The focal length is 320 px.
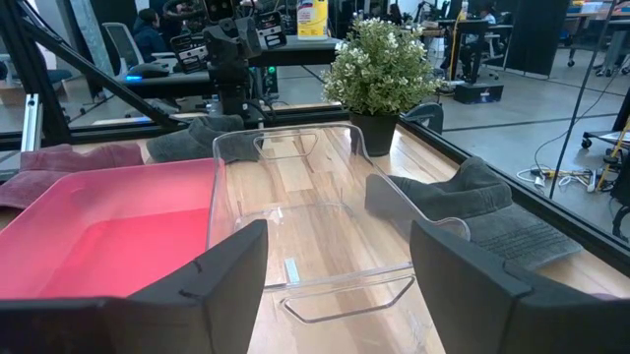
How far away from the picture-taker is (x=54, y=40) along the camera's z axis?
0.61 m

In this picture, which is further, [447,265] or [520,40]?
[520,40]

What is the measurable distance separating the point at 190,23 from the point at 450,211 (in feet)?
1.63

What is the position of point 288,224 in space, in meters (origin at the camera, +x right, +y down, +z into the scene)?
(-0.029, 0.059, 0.404)

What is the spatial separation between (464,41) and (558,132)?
5.239ft

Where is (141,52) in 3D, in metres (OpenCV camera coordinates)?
(-1.912, -1.411, 3.544)

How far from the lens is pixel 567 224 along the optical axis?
1.183ft

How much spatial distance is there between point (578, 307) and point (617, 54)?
5.30 meters

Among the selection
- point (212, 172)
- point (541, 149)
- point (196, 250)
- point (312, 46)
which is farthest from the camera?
point (541, 149)

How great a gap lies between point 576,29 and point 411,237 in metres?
5.65

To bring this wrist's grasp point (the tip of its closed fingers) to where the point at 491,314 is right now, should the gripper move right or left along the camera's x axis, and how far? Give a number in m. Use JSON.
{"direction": "right", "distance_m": 0.027}

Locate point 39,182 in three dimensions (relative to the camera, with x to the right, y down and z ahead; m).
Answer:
(-0.365, 0.005, 0.423)

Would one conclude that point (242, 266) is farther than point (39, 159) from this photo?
No

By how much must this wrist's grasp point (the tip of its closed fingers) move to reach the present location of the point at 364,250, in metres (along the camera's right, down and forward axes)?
(0.049, 0.062, 0.249)

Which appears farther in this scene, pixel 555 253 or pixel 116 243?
pixel 116 243

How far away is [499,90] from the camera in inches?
154.37

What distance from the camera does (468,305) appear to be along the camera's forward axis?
2.93 inches

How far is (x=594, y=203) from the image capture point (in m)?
2.09

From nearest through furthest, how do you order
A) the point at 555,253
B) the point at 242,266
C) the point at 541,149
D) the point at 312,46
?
the point at 242,266
the point at 555,253
the point at 312,46
the point at 541,149

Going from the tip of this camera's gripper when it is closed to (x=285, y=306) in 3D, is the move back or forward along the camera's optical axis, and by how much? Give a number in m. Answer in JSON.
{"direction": "forward", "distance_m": 0.184}

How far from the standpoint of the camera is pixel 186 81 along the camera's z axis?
1041 millimetres

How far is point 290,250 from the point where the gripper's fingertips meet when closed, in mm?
264

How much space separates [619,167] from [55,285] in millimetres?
3183

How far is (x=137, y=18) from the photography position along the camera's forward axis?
351.9cm

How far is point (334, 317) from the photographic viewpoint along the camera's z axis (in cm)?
28.4

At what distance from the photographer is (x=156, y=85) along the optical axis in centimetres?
104.3

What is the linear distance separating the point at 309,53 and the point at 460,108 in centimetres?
325.0
